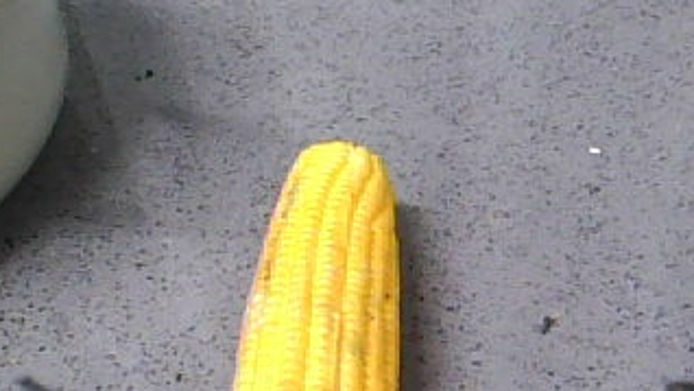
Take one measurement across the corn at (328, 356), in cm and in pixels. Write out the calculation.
Actual size: about 4.8 cm
Edge pixels: (239, 351), (398, 361)
Apparent size = sqrt((398 - 239)^2 + (361 - 351)^2) = 159 px
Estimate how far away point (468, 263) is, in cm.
39.7
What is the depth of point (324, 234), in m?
0.347
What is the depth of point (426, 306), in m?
0.382
